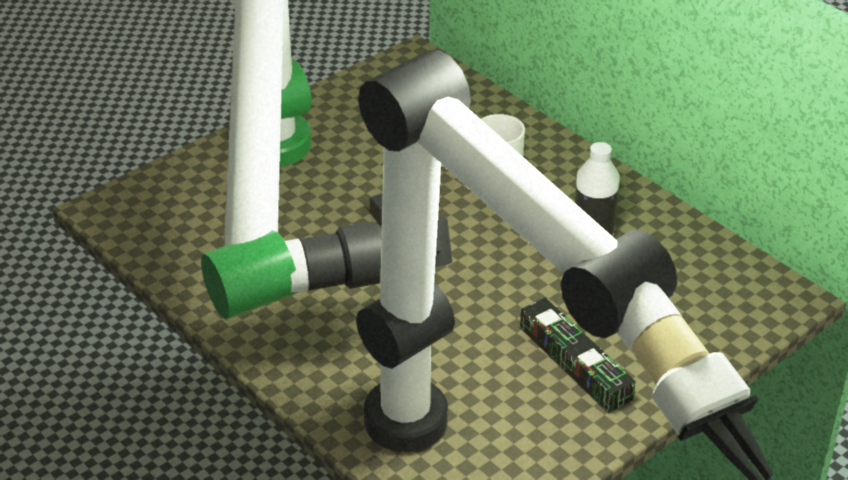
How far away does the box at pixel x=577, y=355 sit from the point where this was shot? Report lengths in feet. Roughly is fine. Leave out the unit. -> 7
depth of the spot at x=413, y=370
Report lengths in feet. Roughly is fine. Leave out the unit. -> 6
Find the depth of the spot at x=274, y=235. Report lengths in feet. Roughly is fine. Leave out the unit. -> 7
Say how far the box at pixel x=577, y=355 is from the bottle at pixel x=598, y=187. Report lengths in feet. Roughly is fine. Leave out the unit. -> 1
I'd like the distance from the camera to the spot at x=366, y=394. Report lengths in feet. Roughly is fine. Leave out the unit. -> 7
